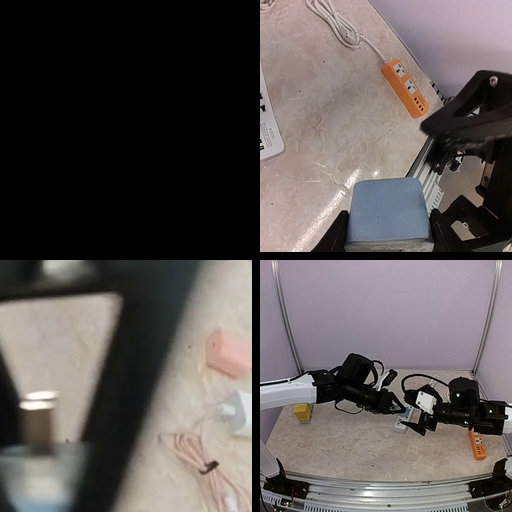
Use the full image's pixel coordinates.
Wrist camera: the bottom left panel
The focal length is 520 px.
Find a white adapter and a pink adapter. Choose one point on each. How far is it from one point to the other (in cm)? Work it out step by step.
White adapter: at (251, 413), depth ~ 48.7 cm
Pink adapter: at (229, 353), depth ~ 52.6 cm
Offset in the image plane ~ 5.8 cm
Depth offset = 52.6 - 48.7 = 3.9 cm
Distance = sqrt(offset in the image plane**2 + depth offset**2) = sqrt(5.8**2 + 3.9**2) = 7.0 cm
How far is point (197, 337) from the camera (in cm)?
56.4
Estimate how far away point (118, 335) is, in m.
0.072
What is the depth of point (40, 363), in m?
0.439
